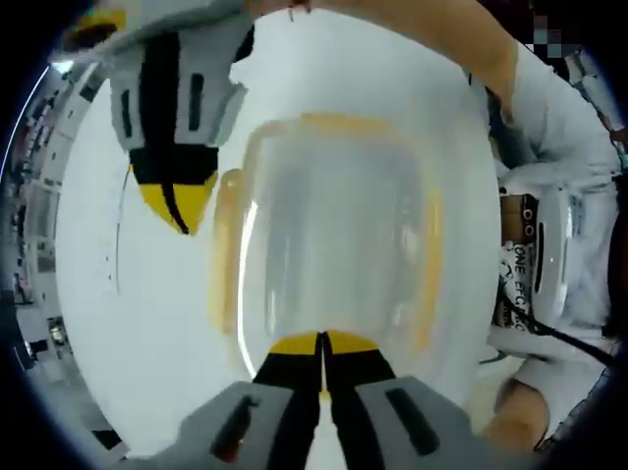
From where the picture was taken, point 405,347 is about 194 mm away.
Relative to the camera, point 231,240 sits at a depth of 215 mm.
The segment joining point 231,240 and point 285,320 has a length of 104 mm.
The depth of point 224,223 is 217 mm.
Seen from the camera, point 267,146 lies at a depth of 219 mm.
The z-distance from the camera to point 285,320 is 206 mm.
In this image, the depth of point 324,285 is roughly 205 mm.
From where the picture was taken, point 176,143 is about 75 mm away.
